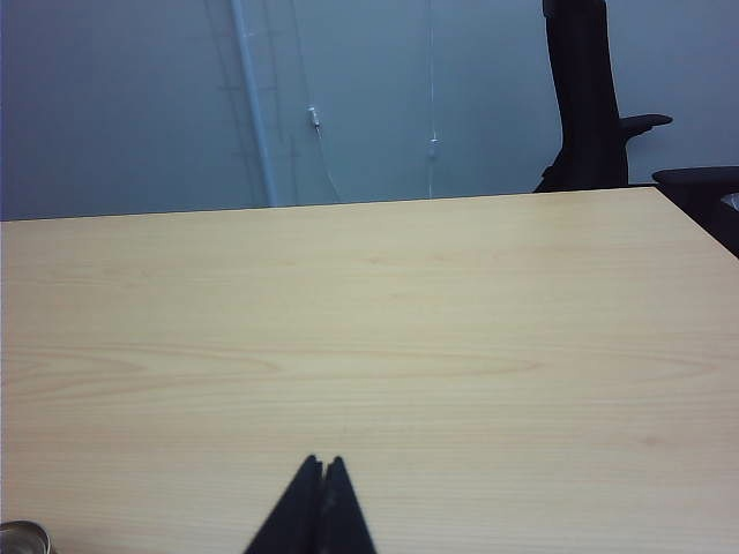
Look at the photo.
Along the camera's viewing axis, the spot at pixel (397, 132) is 1.94 meters out.
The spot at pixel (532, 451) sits 0.31 meters from the camera.
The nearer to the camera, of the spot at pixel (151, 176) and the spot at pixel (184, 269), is the spot at pixel (184, 269).
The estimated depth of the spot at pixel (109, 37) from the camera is 1.88 meters.
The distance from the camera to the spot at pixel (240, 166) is 2.06 meters.
